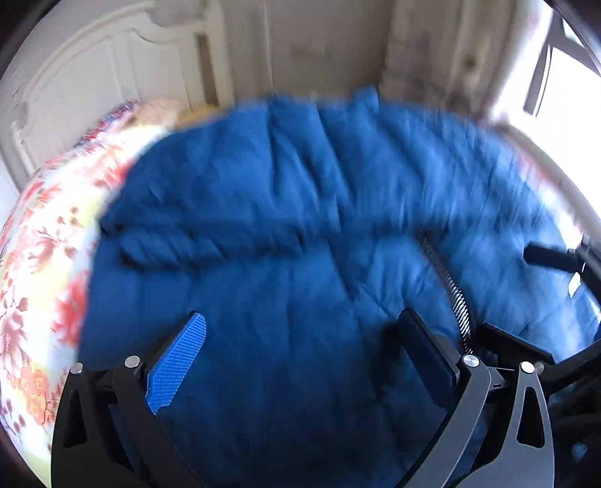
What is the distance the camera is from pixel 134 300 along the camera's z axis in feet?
0.42

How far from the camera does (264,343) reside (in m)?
0.11

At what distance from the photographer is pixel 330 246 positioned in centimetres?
14.7

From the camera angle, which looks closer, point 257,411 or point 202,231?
point 257,411

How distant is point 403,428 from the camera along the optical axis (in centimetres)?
8.1

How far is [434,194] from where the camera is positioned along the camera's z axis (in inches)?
5.68

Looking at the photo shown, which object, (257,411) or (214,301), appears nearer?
(257,411)

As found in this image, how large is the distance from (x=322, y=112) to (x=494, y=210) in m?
0.19

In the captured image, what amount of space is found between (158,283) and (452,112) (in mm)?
798

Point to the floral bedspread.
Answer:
(41, 263)

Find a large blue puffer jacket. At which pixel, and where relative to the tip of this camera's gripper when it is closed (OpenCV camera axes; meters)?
[301, 233], offset (-0.001, -0.044, 0.008)

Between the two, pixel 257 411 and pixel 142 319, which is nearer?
pixel 257 411

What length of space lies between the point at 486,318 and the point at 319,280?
0.11 metres

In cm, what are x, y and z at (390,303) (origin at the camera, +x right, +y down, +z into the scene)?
(5.0, 3.1, 12.5)

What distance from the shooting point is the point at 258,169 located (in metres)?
0.15

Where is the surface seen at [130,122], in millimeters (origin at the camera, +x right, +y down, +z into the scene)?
(-632, -466, 584)

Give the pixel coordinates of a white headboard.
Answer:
(94, 94)

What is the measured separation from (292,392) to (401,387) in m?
0.06

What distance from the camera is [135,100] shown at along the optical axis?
0.67m

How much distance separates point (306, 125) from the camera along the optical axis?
188mm

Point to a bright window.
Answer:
[564, 75]
